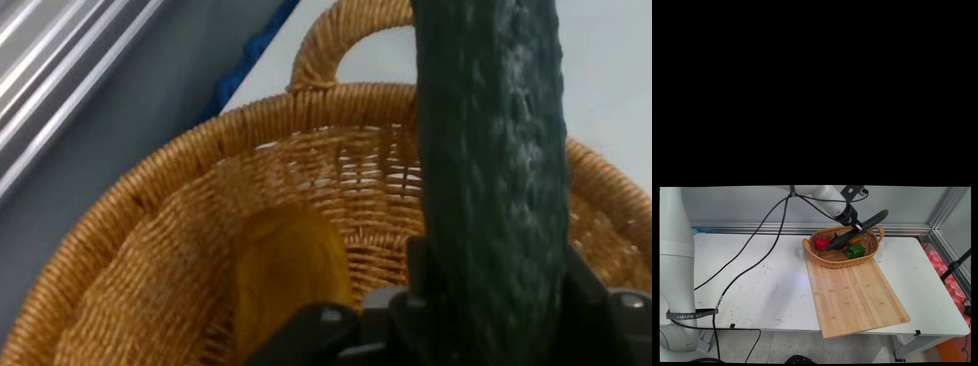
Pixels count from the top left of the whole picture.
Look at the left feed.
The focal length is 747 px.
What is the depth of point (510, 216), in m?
0.136
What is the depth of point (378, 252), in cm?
34.7
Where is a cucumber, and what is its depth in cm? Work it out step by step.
Pixel: (486, 120)
Edges: (420, 118), (562, 108)
Apparent size = sqrt((562 - 420)^2 + (118 - 108)^2) = 142 px
True size: about 2.7 cm
Distance from the camera = focal length * true size / apparent size = 747 * 2.7 / 142 = 14.2 cm
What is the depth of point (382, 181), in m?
0.346
